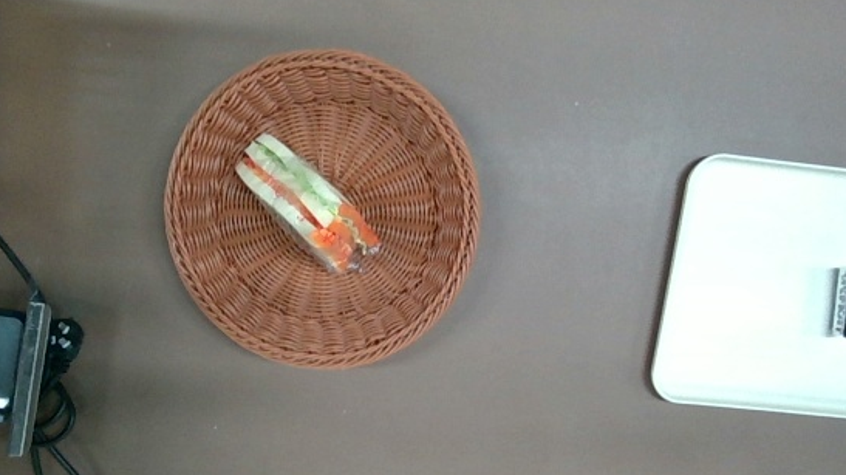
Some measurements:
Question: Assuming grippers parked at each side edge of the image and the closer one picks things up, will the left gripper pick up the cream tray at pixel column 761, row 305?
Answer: no

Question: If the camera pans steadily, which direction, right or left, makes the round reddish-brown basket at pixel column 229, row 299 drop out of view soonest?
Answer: right

